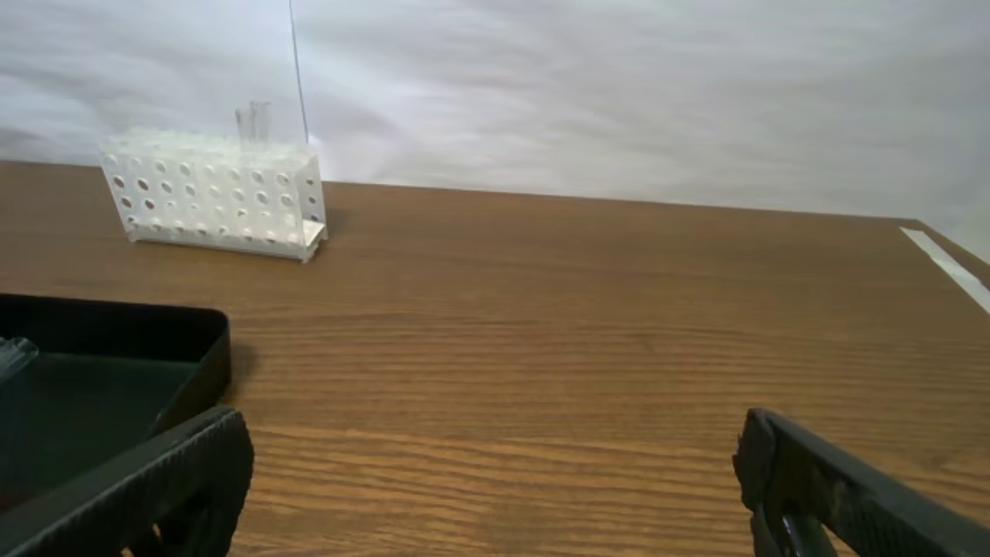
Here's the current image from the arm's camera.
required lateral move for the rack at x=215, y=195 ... left
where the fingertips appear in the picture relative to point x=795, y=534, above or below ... above
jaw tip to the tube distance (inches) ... 17.4
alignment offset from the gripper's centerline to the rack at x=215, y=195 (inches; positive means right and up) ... -9.8, -2.7
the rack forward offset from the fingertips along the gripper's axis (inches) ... 13.7
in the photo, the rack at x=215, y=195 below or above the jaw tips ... above
